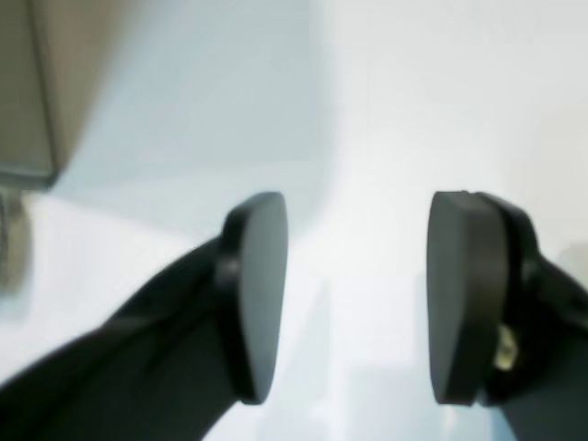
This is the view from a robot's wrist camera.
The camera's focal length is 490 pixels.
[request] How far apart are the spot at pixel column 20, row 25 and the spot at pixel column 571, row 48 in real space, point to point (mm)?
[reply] The distance is about 261 mm.
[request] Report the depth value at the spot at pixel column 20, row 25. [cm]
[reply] Depth: 27.9 cm.
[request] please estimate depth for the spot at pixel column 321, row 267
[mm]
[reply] 210 mm or so.
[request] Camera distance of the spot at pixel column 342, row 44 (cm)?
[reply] About 21.8 cm.
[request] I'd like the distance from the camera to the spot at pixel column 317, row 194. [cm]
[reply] Looks like 21.5 cm.
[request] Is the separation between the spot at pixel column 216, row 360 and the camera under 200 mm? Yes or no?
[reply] yes
